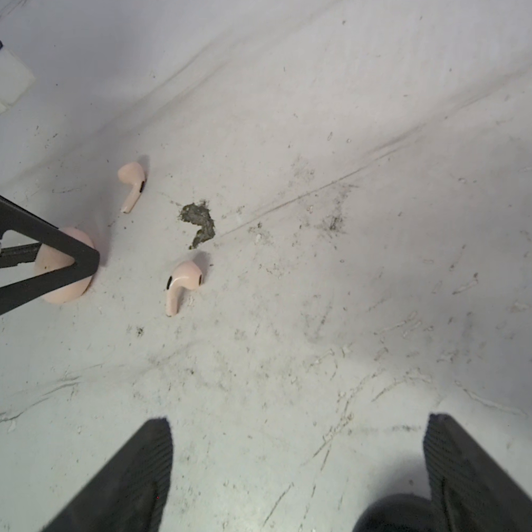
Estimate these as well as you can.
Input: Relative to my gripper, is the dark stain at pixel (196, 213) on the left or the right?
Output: left
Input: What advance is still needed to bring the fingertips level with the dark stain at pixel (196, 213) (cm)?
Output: approximately 13.8 centimeters
